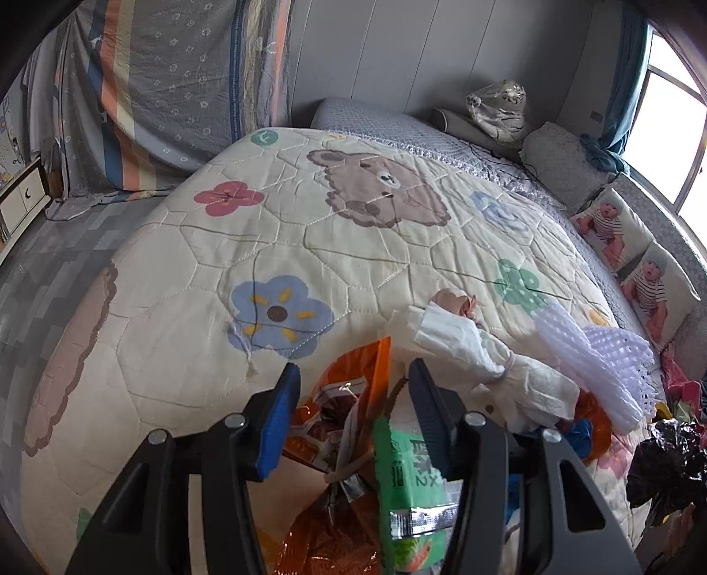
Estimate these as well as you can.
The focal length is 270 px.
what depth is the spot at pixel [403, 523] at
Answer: Maybe 0.076 m.
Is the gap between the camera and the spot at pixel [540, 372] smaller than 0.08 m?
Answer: No.
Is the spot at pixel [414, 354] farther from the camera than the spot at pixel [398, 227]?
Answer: No.
